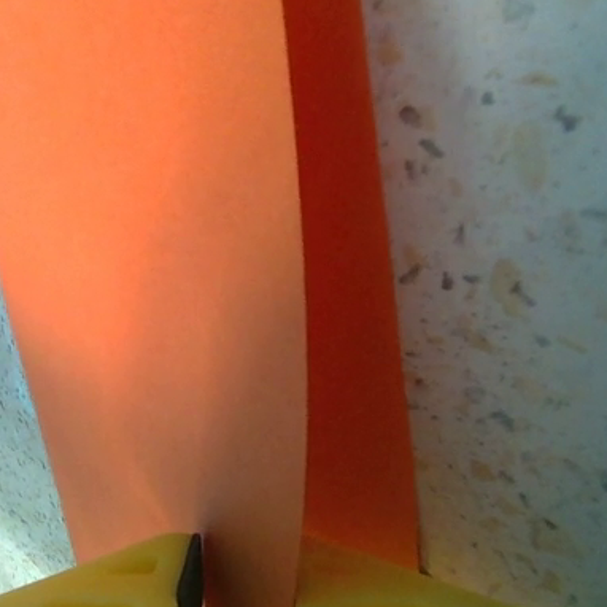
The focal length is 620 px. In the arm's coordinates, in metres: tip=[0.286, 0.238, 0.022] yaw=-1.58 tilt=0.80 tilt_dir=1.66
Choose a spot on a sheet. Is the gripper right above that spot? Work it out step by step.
Sheet: pixel (159, 262)
Going straight down, the gripper lands at: (234, 563)
Error right in the image ≈ -0.024 m
Error up in the image ≈ 0.038 m
Image right, in the arm's axes = (cos(yaw), sin(yaw)) = (cos(-1.58), sin(-1.58)) = (-0.009, -1.000)
Image up, in the arm's axes = (-sin(yaw), cos(yaw)) = (1.000, -0.009)
Move = error right × image right + error up × image up = -0.024 × (-0.009, -1.000) + 0.038 × (1.000, -0.009) = (0.038, 0.024) m
New position = tip + move = (0.286, 0.238) + (0.038, 0.024) = (0.324, 0.262) m
Length of the move = √(0.038² + 0.024²) = 0.045 m
Lined up (within 0.02 m)? 0.045 ≥ 0.02, so no
